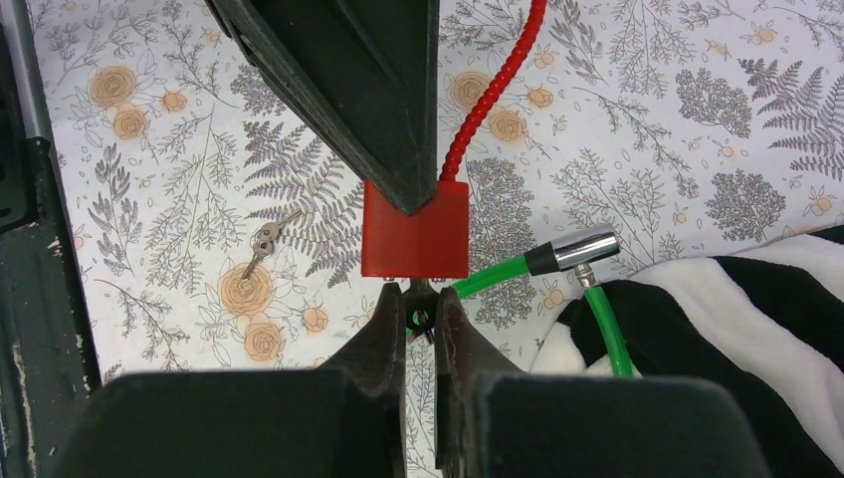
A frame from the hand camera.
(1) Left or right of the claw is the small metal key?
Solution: left
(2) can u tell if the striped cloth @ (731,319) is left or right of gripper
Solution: right
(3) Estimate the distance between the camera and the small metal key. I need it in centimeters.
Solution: around 32.4cm
